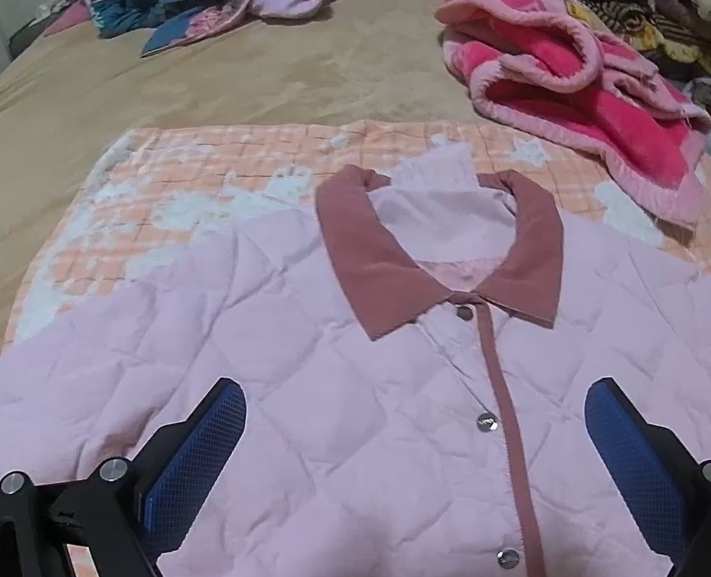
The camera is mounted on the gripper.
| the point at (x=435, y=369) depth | 29.5 cm. |
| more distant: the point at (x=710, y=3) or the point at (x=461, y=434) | The point at (x=710, y=3). |
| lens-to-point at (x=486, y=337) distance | 31.0 cm. |
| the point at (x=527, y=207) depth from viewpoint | 36.7 cm. |
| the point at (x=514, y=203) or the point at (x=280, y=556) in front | The point at (x=280, y=556). |
